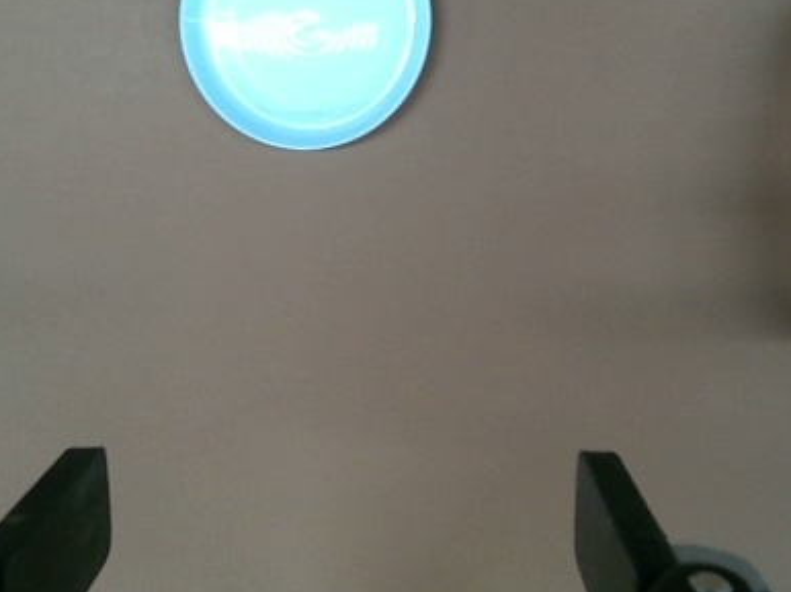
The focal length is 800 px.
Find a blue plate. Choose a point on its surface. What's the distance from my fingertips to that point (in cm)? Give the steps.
Where the fingertips would meet: pixel (342, 495), depth ≈ 16.4 cm
Blue plate: pixel (306, 1), depth ≈ 58.4 cm
Ahead = object depth − fingertip depth = 58.4 − 16.4 = 42.0 cm
Right of the fingertips ≈ -5.3 cm
Down from the fingertips ≈ -20.5 cm
Total distance = √(ahead² + right² + down²) = √(42.0² + (-5.3)² + (-20.5)²) = 47.0 cm
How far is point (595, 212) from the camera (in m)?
0.584
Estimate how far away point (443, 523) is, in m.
0.628
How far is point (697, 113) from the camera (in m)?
0.567
